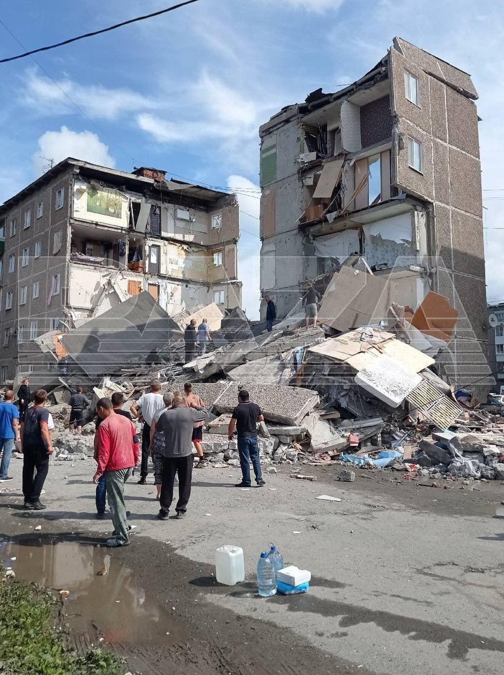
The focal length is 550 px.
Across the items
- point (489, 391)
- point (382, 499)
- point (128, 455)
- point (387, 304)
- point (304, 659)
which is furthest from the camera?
point (489, 391)

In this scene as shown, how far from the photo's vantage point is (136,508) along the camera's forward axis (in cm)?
713

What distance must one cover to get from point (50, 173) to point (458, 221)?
868 inches

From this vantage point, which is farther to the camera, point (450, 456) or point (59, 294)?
point (59, 294)

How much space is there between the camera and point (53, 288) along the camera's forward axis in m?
30.3

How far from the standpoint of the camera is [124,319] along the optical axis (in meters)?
19.6

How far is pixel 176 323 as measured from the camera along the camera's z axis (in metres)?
20.8

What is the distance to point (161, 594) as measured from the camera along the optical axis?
175 inches

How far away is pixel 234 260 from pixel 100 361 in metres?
18.3

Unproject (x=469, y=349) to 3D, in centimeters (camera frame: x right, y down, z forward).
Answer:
(836, 44, 2140)

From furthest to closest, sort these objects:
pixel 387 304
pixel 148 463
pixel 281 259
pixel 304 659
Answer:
1. pixel 281 259
2. pixel 387 304
3. pixel 148 463
4. pixel 304 659

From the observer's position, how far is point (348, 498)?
8080 millimetres

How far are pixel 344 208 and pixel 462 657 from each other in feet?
71.5

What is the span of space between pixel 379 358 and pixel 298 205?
14600mm

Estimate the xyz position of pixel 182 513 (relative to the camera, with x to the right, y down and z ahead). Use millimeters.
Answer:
(-827, 2095, 6675)

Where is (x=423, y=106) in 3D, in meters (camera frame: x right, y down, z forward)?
(7.01, -9.41, 22.35)

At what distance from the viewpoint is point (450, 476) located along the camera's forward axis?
398 inches

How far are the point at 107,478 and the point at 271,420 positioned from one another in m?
6.30

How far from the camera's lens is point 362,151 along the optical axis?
2307 centimetres

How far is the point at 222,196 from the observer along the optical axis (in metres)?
36.2

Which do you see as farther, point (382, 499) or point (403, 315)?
point (403, 315)

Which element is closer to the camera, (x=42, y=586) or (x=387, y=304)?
(x=42, y=586)

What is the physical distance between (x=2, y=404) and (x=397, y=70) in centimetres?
1921
